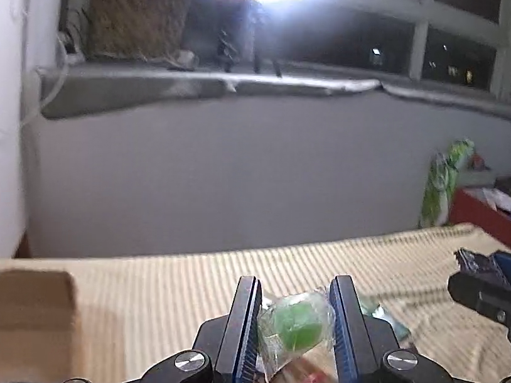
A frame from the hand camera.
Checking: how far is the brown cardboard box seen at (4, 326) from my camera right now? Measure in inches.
10.8 inches
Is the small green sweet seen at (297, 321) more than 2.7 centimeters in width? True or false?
false
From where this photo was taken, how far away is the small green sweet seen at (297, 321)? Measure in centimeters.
11.5 centimeters
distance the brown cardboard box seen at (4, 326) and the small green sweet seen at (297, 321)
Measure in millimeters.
333 millimeters
